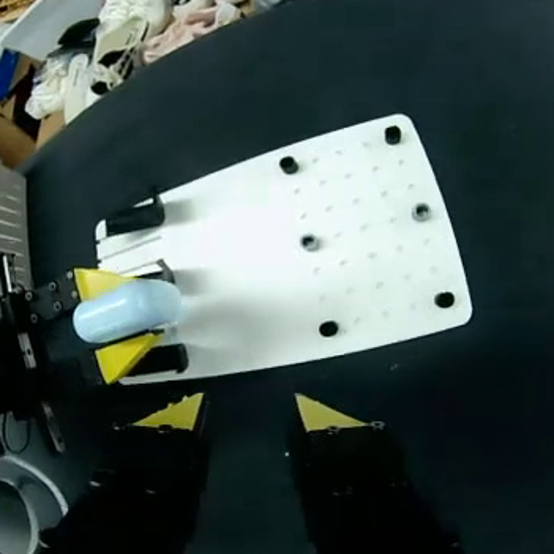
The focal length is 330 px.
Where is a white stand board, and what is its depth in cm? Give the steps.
Position in the image: (262, 292)
Opposite edges: (253, 158), (304, 362)
Span in pixels = √((304 - 253)² + (362 - 158)²) = 210 px
Real span ≈ 15.8 cm
Depth = focal length · real span / span in pixels = 330 · 15.8 / 210 = 24.8 cm
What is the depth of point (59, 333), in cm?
17.0
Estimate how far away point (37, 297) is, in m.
0.168
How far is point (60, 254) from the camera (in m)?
0.341
